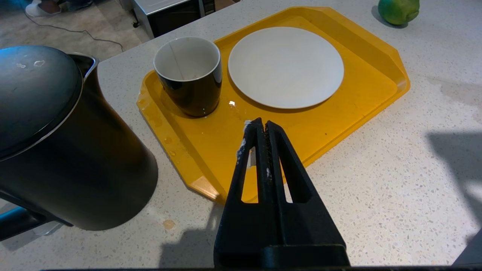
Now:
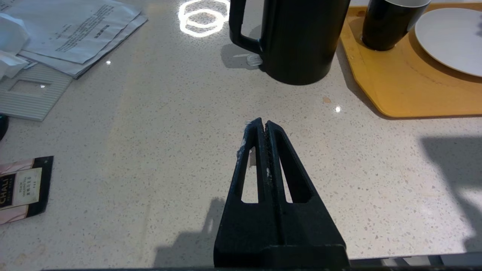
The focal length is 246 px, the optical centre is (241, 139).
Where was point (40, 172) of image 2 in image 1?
out of view
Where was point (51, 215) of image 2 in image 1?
out of view
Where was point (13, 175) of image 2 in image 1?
out of view
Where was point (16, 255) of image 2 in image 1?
out of view
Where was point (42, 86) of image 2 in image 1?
out of view
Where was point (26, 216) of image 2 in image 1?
out of view
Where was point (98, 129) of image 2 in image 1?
out of view
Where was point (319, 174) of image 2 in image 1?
out of view
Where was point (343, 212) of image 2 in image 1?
out of view
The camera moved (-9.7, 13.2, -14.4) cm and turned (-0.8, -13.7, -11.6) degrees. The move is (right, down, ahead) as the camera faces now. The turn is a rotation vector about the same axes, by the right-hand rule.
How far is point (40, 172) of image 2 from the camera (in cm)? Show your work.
Match in image 1: out of view, so can't triangulate
Depth by eye ~ 33.8 cm
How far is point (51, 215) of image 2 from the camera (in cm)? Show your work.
Match in image 1: out of view, so can't triangulate
Depth by eye ~ 31.5 cm
